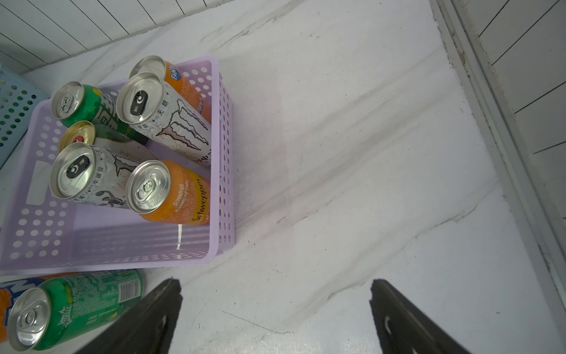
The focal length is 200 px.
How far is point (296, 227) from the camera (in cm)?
27.5
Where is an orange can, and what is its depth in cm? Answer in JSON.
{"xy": [168, 193], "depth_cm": 20.0}
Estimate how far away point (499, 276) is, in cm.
21.8
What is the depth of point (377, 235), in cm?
25.3
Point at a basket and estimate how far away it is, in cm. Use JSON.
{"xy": [57, 235], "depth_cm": 33.5}
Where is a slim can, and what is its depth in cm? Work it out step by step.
Position in the image: (71, 304)
Opposite edges: (61, 277), (85, 332)
Apparent span = √((85 − 61)² + (332 − 277)²) = 60 px
Physical span ≈ 6.4 cm
Distance = focal length × physical span / apparent span = 200 × 6.4 / 60 = 21.3 cm
